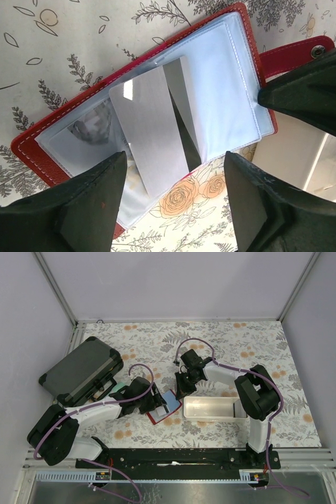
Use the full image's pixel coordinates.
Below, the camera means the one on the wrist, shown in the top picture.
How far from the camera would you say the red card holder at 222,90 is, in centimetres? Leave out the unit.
16.9

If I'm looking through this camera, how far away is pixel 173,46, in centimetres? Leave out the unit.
14.8

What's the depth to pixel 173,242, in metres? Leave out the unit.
0.232

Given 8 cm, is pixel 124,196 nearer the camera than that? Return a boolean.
false

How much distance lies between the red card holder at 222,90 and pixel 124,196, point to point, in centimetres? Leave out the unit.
9.7

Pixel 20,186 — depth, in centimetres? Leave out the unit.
13.9

